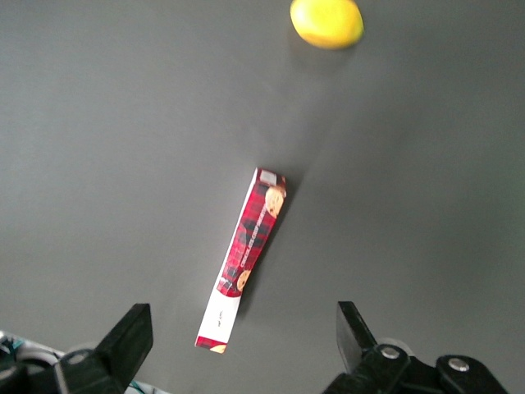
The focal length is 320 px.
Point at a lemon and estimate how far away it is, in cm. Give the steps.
Pixel: (327, 22)
Opposite edges: (293, 25), (363, 25)
Size in the image = 363 - 293 = 70 px
Actual size ≈ 8.2 cm
Distance from the camera = focal length × actual size / size in the image = 320 × 8.2 / 70 = 37.5 cm
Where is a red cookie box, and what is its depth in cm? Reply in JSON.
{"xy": [242, 259], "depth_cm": 38.8}
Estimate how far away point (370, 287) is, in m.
0.50
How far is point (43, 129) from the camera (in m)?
0.42
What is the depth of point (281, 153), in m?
0.44
